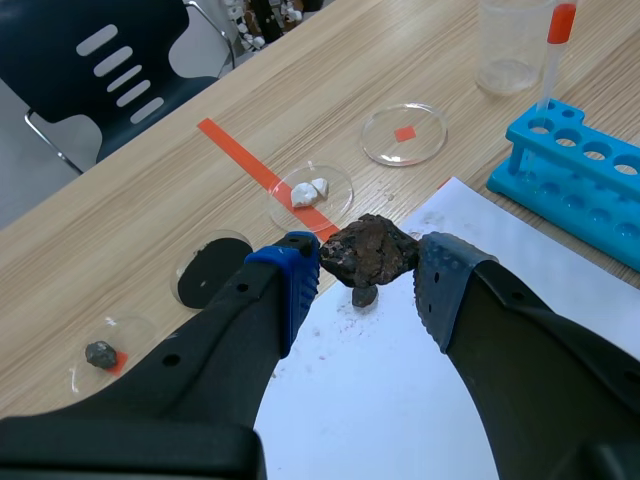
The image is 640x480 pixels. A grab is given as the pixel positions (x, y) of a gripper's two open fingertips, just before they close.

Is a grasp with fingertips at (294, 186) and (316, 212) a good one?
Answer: Yes

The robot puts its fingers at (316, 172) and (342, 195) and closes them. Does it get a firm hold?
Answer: No

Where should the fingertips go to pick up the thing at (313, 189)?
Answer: [[302, 177], [318, 216]]

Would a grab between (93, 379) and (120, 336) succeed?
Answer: Yes

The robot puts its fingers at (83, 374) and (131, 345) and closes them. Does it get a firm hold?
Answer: Yes

